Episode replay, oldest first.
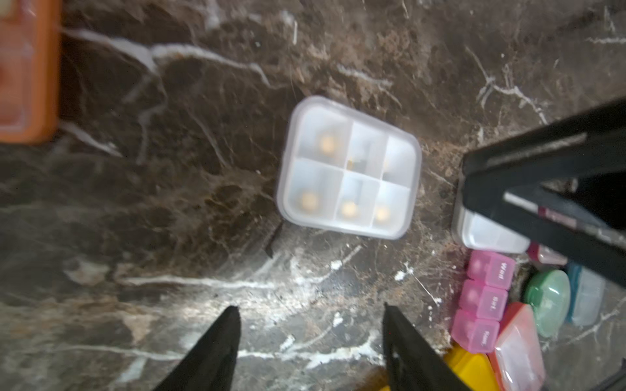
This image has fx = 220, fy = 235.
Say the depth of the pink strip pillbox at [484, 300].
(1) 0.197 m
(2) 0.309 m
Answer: (1)
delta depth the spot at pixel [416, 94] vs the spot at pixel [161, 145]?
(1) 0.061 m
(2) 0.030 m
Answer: (1)
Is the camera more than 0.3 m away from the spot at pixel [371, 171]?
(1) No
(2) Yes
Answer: (1)
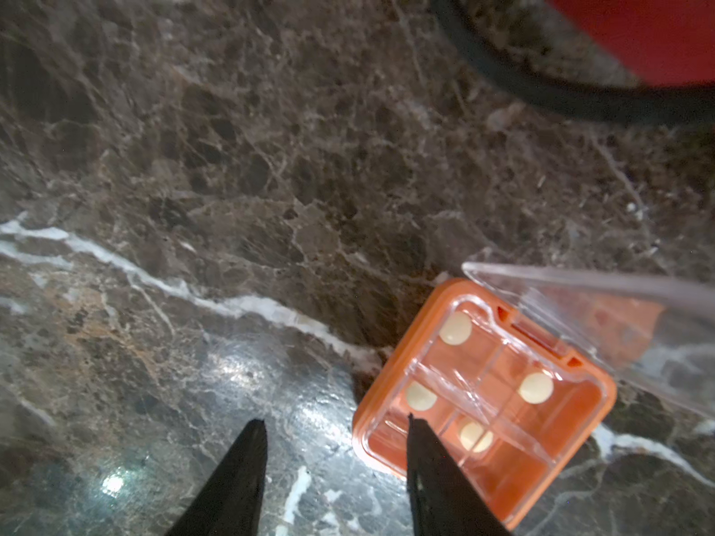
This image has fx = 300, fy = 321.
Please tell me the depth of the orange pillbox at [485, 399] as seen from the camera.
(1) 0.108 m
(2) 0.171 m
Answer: (1)
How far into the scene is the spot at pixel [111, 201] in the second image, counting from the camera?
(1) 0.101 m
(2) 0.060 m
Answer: (1)
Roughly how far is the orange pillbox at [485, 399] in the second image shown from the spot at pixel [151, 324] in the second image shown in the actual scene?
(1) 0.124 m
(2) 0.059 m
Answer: (1)
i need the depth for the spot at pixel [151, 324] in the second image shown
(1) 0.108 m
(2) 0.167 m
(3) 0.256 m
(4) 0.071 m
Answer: (1)
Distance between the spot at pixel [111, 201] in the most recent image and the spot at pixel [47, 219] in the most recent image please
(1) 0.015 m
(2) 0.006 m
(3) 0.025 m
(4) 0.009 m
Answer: (3)
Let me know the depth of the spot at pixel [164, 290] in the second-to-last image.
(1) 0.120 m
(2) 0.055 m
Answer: (1)
